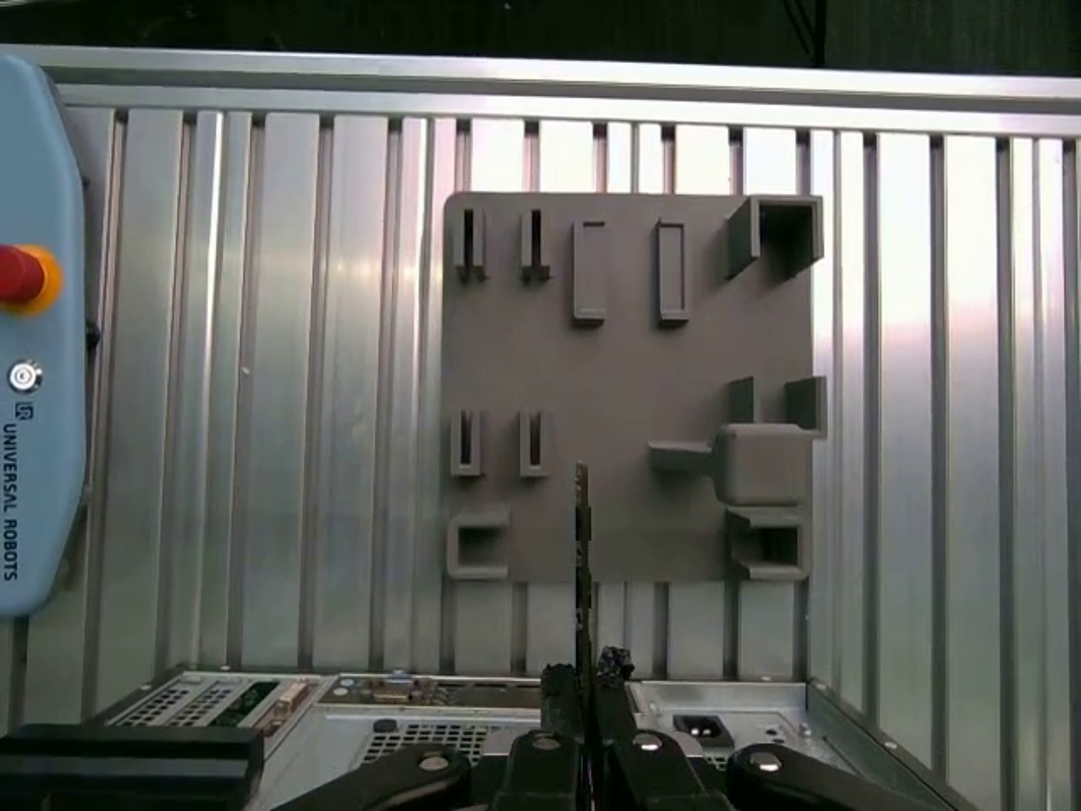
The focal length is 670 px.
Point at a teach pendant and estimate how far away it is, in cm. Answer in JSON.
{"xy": [34, 355], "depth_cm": 33.8}
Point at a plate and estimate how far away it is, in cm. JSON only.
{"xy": [625, 364], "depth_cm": 37.2}
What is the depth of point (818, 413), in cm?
33.5
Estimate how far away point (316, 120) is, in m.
0.38
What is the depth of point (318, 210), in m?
0.38
